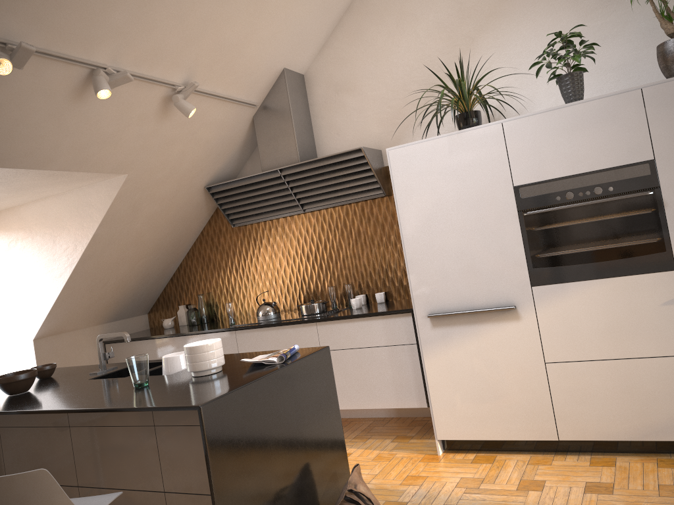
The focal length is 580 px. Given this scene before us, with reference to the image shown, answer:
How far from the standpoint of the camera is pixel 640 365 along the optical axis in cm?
317

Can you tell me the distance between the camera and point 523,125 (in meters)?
3.40

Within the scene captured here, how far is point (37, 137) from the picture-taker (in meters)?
3.43

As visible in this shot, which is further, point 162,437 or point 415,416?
point 415,416

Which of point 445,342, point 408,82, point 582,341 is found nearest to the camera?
point 582,341

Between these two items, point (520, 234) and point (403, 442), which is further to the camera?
point (403, 442)

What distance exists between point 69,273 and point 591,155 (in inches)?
151

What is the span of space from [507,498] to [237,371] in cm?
154

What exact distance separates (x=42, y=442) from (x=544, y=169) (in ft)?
10.3

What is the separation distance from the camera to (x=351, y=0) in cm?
472

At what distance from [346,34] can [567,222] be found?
2458mm

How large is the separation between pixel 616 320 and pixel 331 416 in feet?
5.42

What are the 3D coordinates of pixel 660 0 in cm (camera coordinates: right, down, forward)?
(187, -131, 337)

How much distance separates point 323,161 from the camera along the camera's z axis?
14.9 ft

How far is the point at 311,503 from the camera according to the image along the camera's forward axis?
265cm

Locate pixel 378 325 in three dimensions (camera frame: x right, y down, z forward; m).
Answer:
(0.29, 0.69, 4.08)

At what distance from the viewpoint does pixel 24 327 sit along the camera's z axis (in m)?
4.85

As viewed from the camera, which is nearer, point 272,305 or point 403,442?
point 403,442

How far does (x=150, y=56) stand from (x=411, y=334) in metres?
2.47

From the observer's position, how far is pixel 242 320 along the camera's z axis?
16.8 feet

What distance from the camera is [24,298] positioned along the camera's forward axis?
4.84 m

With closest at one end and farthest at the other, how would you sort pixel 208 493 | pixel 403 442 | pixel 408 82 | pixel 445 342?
pixel 208 493 < pixel 445 342 < pixel 403 442 < pixel 408 82

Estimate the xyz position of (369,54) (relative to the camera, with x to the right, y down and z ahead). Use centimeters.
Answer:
(26, -139, 467)
